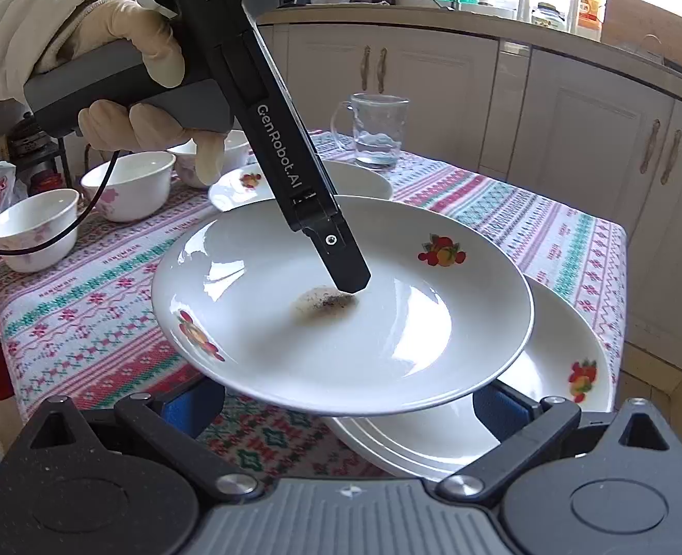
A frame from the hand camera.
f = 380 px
the spot at pixel 645,128 distance from viewpoint - 645 mm
viewer distance to the spot at pixel 490,80 - 853 mm
nearest to cam (the spot at pixel 632,215|the spot at pixel 418,220) - the spot at pixel 418,220
